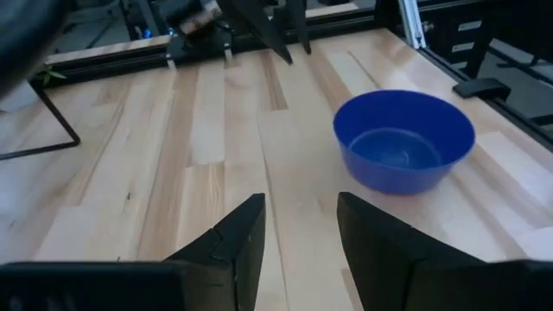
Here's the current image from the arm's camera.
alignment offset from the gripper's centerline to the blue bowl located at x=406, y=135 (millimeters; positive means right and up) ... 125, -23
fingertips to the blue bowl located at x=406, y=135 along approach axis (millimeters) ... 191
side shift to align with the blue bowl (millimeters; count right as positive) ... 125
